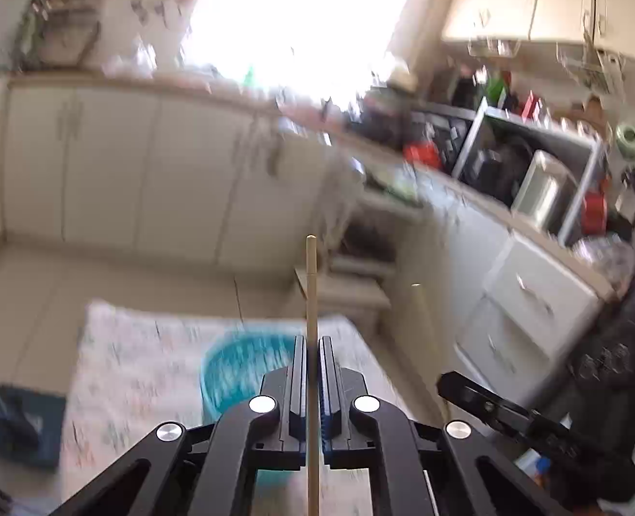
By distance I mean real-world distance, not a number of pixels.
[request] Distance from the spot at <278, 265> to the spot at <433, 232>?
[reply] The spot at <433, 232> and the spot at <278, 265> are 69.9cm apart.
[request] Distance from camera: which is greater, the turquoise cutout basket at <247, 366> or the spot at <330, 271>?
[reply] When the turquoise cutout basket at <247, 366> and the spot at <330, 271> are compared by camera distance, the farther is the spot at <330, 271>.
[request] what's the real distance the turquoise cutout basket at <247, 366> to the spot at <500, 92>
[reply] The real-world distance between the turquoise cutout basket at <247, 366> and the spot at <500, 92> is approximately 153.0cm.
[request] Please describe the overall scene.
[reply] The photo shows a cluttered kitchen with pale cabinets, a crowded countertop and a bright window. In the foreground, a black gripper is positioned in front of a surface with a patterned covering.
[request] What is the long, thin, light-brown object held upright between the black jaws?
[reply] It is a slender stick that appears to be made of wood.
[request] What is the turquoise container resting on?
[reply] The turquoise container is resting on a surface with a pale, floral-patterned covering.
